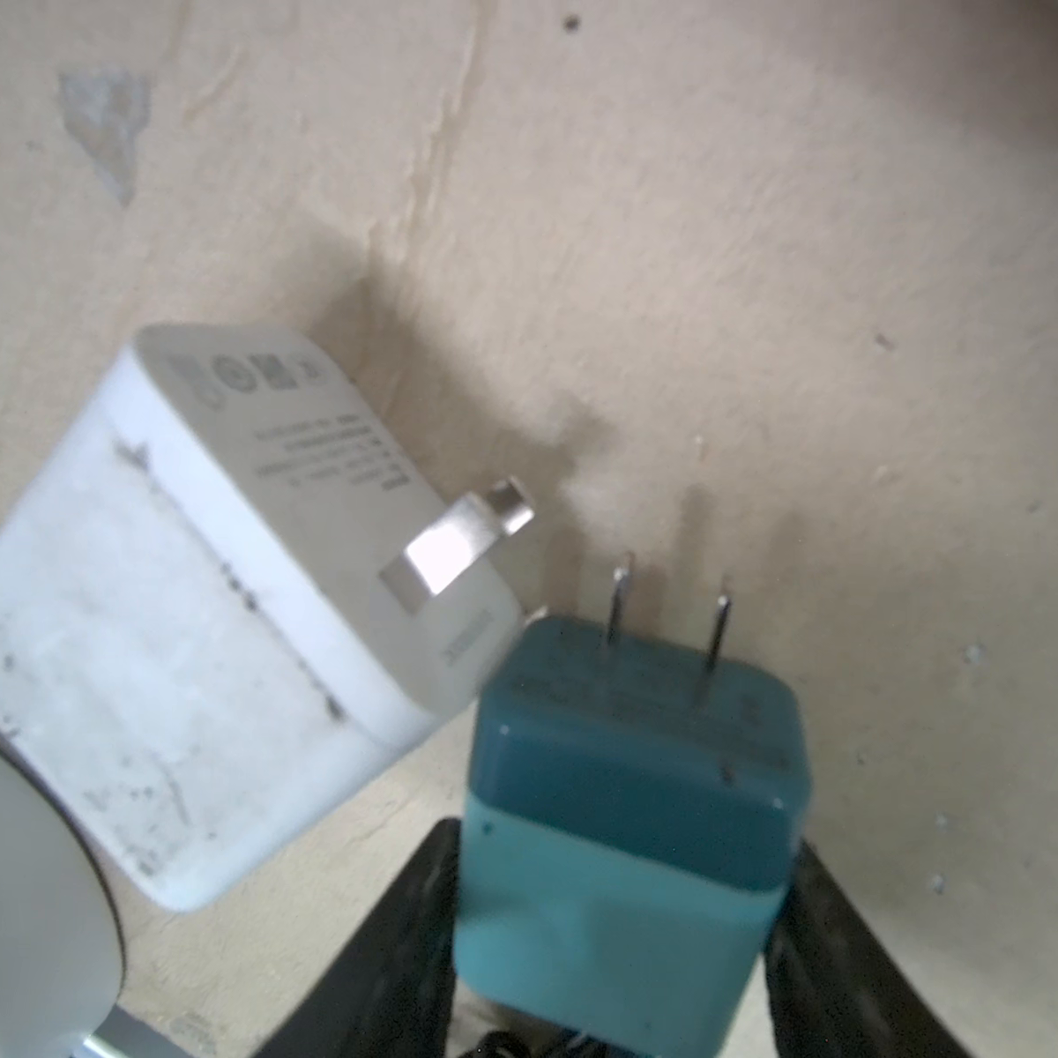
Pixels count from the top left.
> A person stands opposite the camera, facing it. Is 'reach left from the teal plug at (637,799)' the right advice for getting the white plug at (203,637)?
No.
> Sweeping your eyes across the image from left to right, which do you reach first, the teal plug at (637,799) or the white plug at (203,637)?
The white plug.
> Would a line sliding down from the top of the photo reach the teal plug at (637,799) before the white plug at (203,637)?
No.
